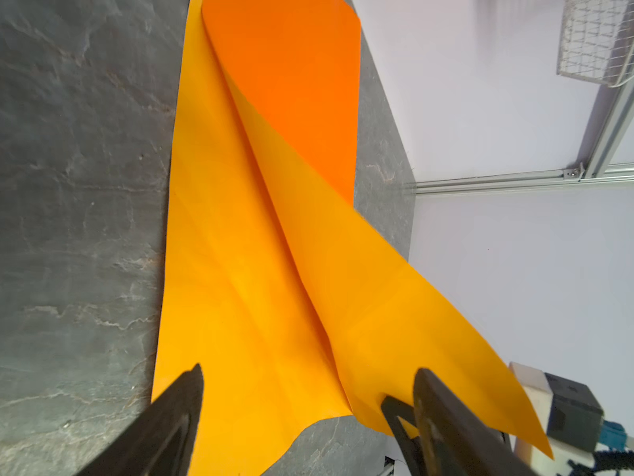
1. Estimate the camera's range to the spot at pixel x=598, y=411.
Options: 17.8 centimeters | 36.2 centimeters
17.8 centimeters
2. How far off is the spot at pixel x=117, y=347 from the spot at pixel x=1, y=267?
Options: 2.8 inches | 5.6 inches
2.8 inches
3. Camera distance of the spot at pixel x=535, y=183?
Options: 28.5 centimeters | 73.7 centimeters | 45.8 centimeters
73.7 centimeters
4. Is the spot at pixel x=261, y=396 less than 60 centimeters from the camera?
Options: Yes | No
Yes
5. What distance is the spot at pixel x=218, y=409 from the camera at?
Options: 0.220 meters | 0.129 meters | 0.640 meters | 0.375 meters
0.220 meters
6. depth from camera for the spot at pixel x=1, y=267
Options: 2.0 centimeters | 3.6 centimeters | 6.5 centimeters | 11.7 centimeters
11.7 centimeters
